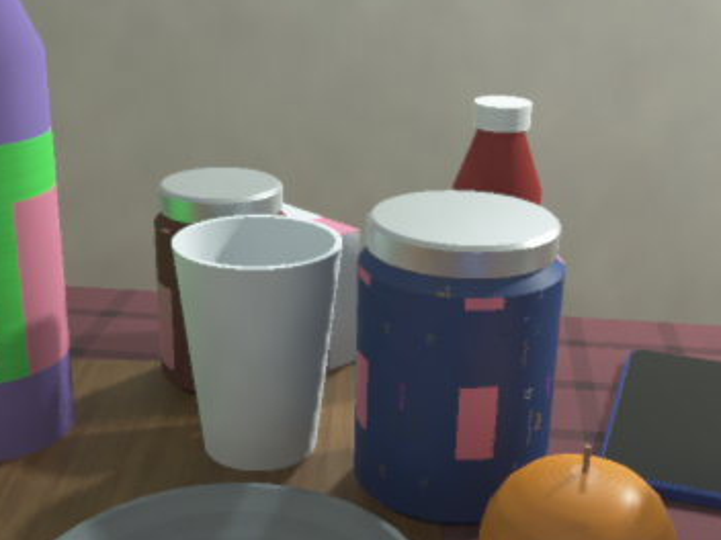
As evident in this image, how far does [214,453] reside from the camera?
50.9 cm

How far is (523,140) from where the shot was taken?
0.56 meters

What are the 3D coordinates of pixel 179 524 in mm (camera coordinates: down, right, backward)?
(103, -73, -433)

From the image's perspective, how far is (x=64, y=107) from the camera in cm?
90.5

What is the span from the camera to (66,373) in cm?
52.7

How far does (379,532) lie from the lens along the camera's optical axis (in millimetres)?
419

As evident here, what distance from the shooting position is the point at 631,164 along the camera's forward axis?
0.87 m

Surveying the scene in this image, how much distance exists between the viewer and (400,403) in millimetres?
444

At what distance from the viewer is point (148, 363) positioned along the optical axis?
610 mm

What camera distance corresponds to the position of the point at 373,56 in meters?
0.86
